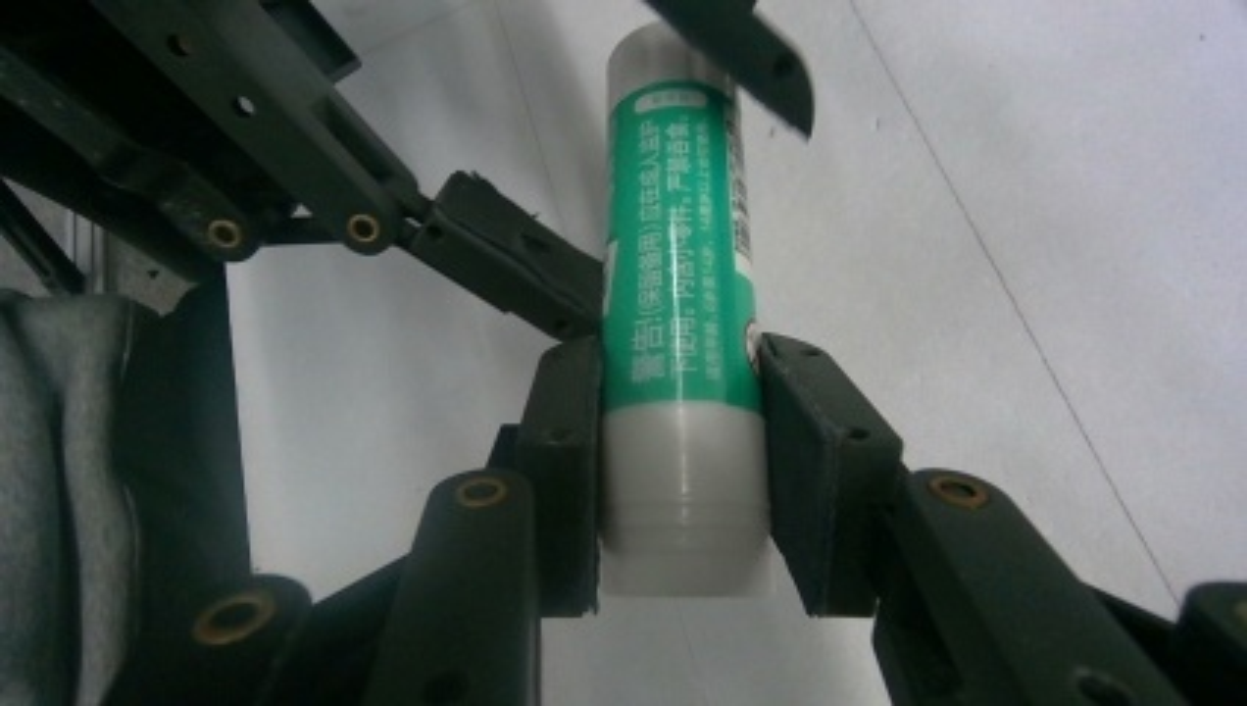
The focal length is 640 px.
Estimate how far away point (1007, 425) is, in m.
0.132
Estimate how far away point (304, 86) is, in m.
0.098
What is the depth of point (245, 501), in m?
0.174
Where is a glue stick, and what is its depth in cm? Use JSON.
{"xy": [686, 513], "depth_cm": 7.1}
